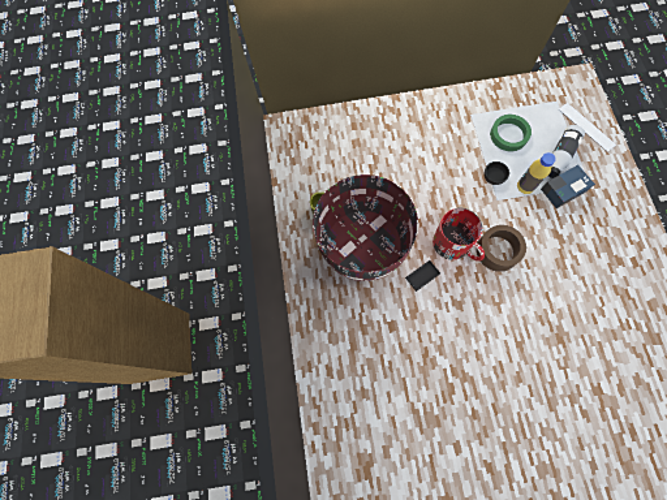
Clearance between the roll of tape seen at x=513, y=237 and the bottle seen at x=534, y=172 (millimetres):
125 mm
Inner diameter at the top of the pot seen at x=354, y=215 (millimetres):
226 mm
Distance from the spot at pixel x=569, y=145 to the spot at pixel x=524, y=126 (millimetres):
124 mm
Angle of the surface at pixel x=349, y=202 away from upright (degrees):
12°
